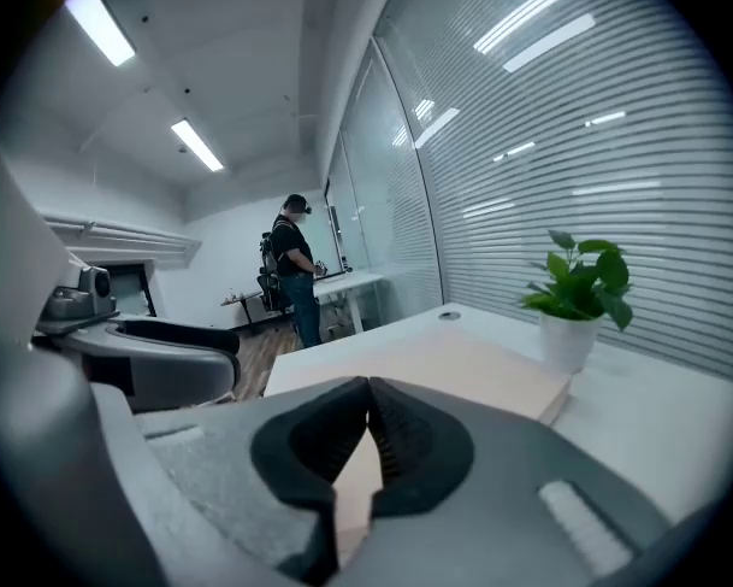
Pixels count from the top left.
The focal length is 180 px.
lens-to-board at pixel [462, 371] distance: 0.9 ft.
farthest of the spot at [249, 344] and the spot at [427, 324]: The spot at [249, 344].
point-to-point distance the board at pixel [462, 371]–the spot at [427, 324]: 0.7 ft.
